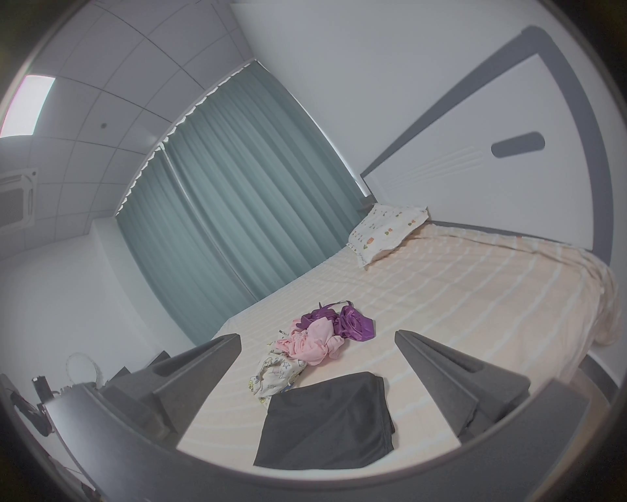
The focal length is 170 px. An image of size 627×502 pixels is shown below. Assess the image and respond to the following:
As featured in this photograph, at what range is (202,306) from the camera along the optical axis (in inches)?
80.95

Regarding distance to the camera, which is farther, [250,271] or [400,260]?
[250,271]

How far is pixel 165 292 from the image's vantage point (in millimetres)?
2035

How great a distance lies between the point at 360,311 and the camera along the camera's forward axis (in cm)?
58.0

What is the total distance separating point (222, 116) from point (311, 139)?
1.11 metres

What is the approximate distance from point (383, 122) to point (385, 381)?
962 mm

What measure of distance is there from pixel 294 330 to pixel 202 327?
2364 millimetres

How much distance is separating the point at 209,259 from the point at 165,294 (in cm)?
113.8

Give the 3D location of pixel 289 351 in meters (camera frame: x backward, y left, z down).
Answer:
(-0.483, 0.073, 0.310)

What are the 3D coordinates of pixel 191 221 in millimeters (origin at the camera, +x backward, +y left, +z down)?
(-1794, 1497, -368)

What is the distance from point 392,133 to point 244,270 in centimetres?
188.8

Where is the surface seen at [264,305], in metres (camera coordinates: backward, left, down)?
(-1.410, 0.427, 0.466)

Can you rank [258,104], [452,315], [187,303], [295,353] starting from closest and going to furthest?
[452,315]
[295,353]
[258,104]
[187,303]

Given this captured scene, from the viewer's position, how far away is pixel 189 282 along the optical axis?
1.98 m

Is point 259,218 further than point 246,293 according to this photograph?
No

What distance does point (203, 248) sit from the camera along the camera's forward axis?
186.7 centimetres

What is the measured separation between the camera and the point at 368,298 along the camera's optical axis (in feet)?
2.02

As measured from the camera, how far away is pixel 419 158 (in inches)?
22.60

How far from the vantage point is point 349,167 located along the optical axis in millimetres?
1527

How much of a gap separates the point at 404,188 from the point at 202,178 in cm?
204.7

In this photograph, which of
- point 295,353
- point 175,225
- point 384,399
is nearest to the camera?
point 384,399

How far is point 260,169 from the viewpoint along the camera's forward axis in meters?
1.65

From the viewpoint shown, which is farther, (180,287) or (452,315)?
(180,287)
